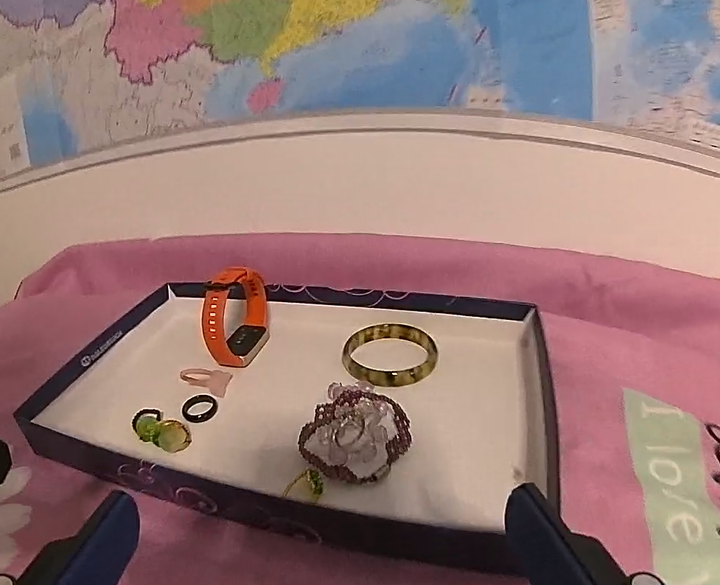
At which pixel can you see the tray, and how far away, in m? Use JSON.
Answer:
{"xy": [539, 374], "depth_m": 0.247}

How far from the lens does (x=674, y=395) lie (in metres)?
0.237

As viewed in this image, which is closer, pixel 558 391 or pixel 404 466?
pixel 404 466

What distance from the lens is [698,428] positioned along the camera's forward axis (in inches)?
8.09

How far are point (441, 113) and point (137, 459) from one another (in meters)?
0.328

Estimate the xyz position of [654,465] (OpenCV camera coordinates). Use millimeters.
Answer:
(162, 84, 194)

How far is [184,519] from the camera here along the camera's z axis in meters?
0.183

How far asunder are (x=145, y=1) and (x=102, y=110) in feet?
0.439

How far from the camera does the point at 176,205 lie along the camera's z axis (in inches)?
17.54

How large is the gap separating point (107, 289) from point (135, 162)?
0.151m

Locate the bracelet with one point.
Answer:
[358,440]

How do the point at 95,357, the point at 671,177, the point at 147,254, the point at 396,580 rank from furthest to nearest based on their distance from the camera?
the point at 147,254
the point at 671,177
the point at 95,357
the point at 396,580

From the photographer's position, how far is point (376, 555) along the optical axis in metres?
0.163

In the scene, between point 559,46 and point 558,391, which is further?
point 559,46

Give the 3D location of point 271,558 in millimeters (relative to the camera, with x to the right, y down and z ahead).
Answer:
(-36, 112, 165)

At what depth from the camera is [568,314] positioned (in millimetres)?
355

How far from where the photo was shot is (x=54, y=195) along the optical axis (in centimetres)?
48.0

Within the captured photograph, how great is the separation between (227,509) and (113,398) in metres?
0.145

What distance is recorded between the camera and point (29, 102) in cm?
42.8
